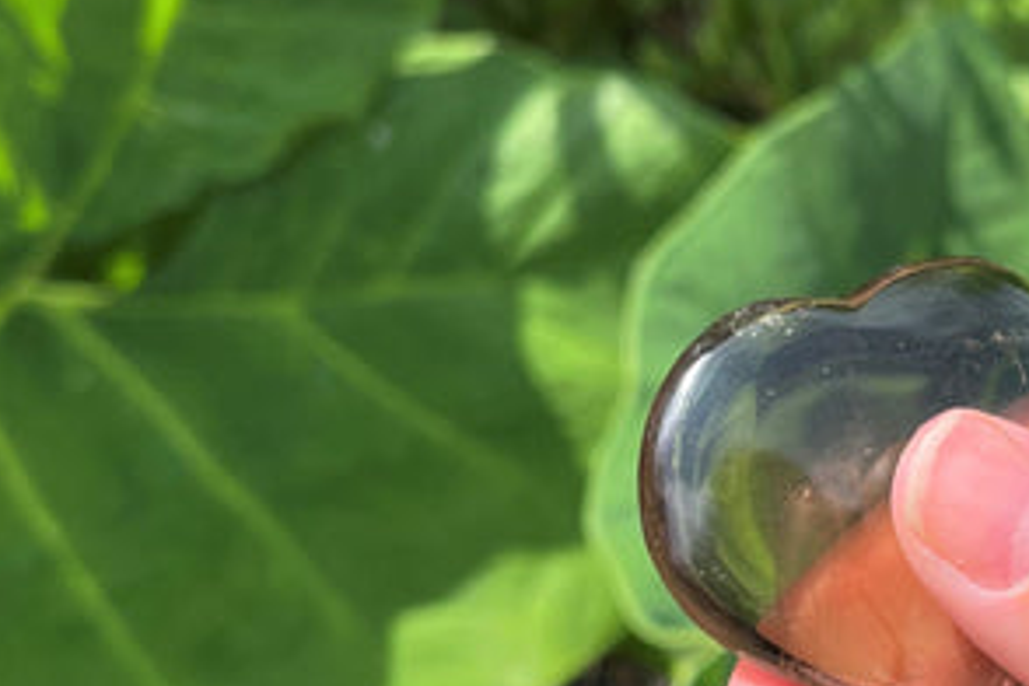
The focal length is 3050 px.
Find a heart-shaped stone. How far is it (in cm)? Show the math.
Location: (831, 460)
Edge pixels: (726, 645), (995, 267)
Size in pixels = sqrt((995 - 726)^2 + (645 - 267)^2) = 464 px
Actual size ≈ 4.4 cm
Distance from the camera = focal length * actual size / size in pixels = 3050 * 4.4 / 464 = 28.9 cm
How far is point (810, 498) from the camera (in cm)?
28.6
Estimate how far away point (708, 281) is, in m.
0.40
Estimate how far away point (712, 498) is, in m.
0.28
